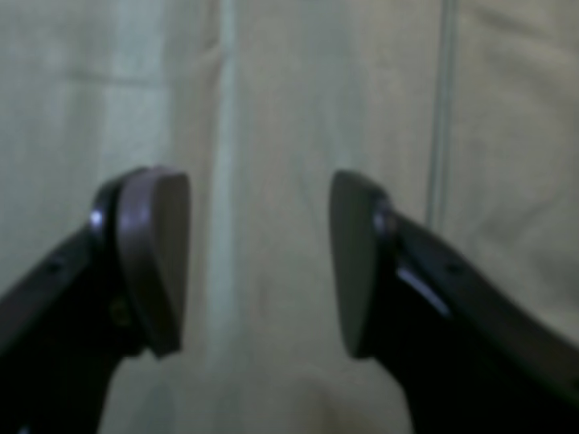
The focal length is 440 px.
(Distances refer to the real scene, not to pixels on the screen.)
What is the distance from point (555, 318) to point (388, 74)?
0.541ft

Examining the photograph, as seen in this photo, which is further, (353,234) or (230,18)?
(230,18)

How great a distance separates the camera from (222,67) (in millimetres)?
235

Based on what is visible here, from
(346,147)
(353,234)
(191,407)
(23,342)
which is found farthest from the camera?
(346,147)

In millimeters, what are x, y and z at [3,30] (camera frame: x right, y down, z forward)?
(-142, -93, 211)

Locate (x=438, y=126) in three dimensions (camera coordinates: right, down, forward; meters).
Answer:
(0.083, -0.051, 0.258)

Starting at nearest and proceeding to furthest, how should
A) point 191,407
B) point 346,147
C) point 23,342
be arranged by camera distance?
point 23,342 → point 191,407 → point 346,147

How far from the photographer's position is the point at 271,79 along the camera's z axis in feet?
0.789

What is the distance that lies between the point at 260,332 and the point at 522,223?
0.527ft

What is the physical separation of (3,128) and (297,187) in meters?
0.147

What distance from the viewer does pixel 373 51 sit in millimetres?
257

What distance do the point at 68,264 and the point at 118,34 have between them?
0.604 feet

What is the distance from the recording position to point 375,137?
0.815 ft

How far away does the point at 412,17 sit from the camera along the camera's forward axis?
266mm

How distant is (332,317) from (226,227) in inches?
2.79

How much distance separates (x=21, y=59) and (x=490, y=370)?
240 mm

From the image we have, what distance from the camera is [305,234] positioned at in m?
0.230

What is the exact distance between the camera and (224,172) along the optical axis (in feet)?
0.741

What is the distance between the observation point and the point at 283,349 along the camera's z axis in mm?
217

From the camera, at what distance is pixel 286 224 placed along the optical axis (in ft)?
0.750

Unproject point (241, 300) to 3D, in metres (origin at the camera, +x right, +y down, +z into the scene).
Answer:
(-0.024, 0.042, 0.217)

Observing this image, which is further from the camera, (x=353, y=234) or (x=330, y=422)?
(x=330, y=422)

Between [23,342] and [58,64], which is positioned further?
[58,64]
